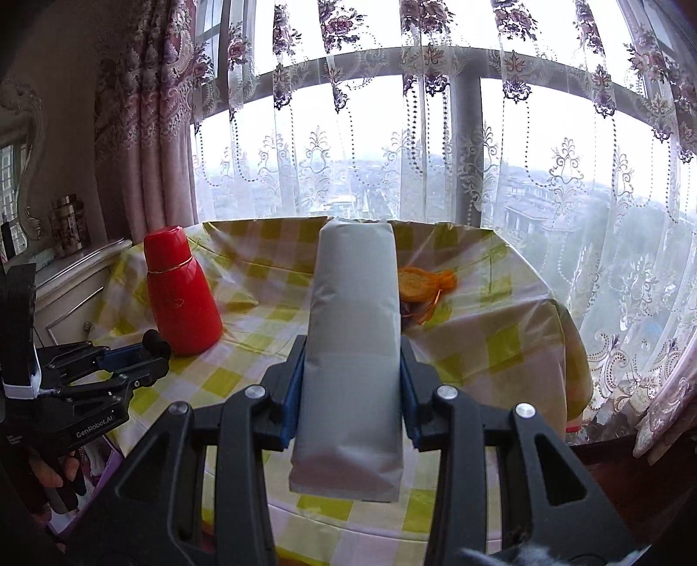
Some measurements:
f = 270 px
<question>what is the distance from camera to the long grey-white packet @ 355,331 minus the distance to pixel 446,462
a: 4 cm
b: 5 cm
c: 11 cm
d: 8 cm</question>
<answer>b</answer>
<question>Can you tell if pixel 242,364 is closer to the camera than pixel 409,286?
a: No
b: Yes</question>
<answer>b</answer>
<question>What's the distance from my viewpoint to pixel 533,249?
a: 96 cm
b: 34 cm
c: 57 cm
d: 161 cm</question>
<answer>c</answer>
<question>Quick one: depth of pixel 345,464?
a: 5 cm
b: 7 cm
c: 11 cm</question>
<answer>b</answer>
